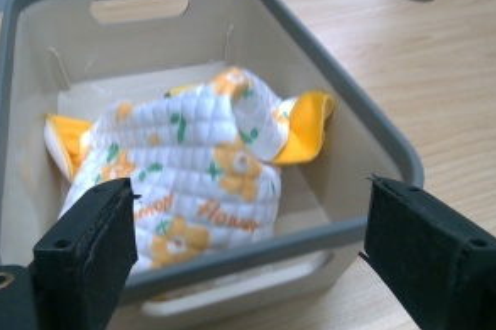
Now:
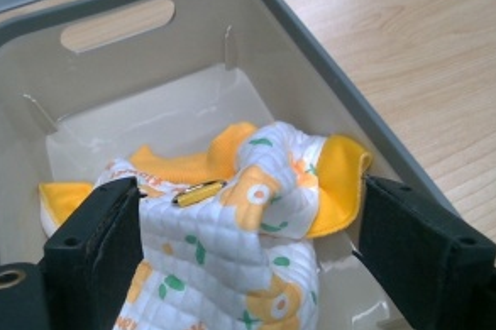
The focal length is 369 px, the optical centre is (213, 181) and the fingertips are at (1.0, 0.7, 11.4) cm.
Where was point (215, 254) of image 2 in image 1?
[193, 122]
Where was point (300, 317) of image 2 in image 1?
[258, 187]
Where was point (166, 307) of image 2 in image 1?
[144, 186]
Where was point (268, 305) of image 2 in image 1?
[231, 157]
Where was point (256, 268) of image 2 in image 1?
[226, 123]
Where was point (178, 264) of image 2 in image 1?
[161, 152]
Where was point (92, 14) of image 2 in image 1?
out of view
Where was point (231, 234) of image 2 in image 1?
[209, 100]
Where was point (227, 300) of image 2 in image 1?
[198, 159]
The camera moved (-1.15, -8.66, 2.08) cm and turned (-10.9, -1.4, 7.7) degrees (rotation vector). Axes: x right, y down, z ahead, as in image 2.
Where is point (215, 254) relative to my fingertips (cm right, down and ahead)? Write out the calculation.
Same point in image 1: (193, 122)
Lens distortion: small
Without the rotation = (193, 122) rotated by (10.9, 1.4, -7.7) degrees = (188, 50)
Parallax in y = 50 - 254 = -204 px
Pixels from centre = 50 - 181 = -131 px
Depth = (focal length * move down - pixels from centre * move ahead) / parallax = (369 * (-8.66) - (-131) * 2.08) / (-204) = (-3195.54 - (-272.48)) / (-204) = -2923.06 / (-204) = 14.3 cm
Right of the camera = (x - centre x) * depth / focal length = (215 - 213) * 14.3 / 369 = 0.1 cm
Down from the camera = (y - centre y) * depth / focal length = (254 - 181) * 14.3 / 369 = 2.8 cm
Offset = (right, down, depth) - fingertips = (0.1, 2.8, 14.3) - (1.0, 0.7, 11.4) = (-0.9, 2.1, 2.9) cm
Would closing now pinch that exact spot? no
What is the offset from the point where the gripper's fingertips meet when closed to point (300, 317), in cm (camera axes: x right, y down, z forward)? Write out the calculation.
Same point in image 1: (258, 187)
Lens distortion: small
Without the rotation = (258, 187) rotated by (10.9, 1.4, -7.7) degrees = (264, 109)
Parallax in y = 109 - 317 = -208 px
Pixels from centre = 109 - 181 = -72 px
Depth = (focal length * move down - pixels from centre * move ahead) / parallax = (369 * (-8.66) - (-72) * 2.08) / (-208) = (-3195.54 - (-149.76)) / (-208) = -3045.78 / (-208) = 14.6 cm
Right of the camera = (x - centre x) * depth / focal length = (300 - 213) * 14.6 / 369 = 3.4 cm
Down from the camera = (y - centre y) * depth / focal length = (317 - 181) * 14.6 / 369 = 5.4 cm
Offset = (right, down, depth) - fingertips = (3.4, 5.4, 14.6) - (1.0, 0.7, 11.4) = (2.4, 4.7, 3.2) cm
Would closing now pinch that exact spot? no
